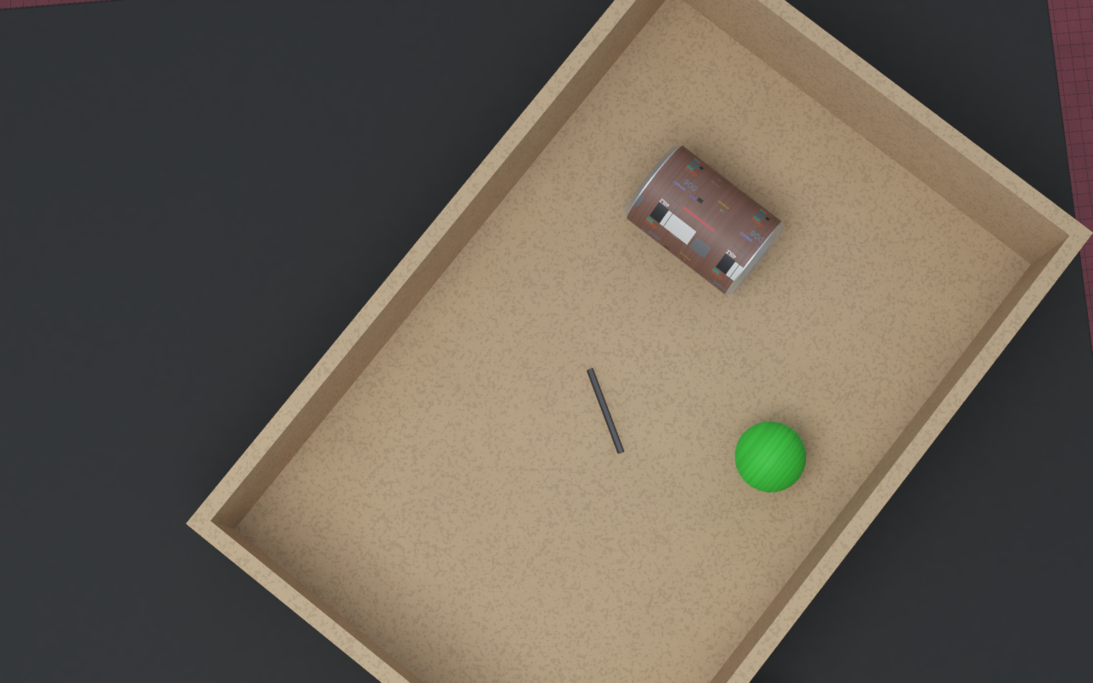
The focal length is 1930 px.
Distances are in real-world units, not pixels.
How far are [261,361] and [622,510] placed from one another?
1.046 ft

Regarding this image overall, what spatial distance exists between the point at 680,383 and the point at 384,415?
243mm

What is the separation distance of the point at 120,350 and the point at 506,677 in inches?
16.21

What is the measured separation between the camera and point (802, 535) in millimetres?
1558

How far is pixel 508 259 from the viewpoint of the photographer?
1590 millimetres

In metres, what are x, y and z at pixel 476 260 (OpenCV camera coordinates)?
(-0.058, -0.066, 1.590)

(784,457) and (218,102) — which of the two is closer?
(784,457)

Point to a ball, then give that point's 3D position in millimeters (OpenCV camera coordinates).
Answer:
(770, 457), at (175, 90, 1511)

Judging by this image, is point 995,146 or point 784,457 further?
point 995,146

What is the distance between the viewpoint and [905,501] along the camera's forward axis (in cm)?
156.5

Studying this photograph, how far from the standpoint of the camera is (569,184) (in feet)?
5.250

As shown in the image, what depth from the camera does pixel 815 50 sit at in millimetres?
1512

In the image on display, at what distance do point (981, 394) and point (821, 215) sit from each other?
0.196 m

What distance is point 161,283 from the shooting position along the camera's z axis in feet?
5.214

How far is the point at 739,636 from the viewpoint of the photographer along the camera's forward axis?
1.545 meters

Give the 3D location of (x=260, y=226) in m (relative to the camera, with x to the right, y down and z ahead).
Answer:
(-0.236, -0.095, 1.597)

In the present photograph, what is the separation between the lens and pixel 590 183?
1.600 meters
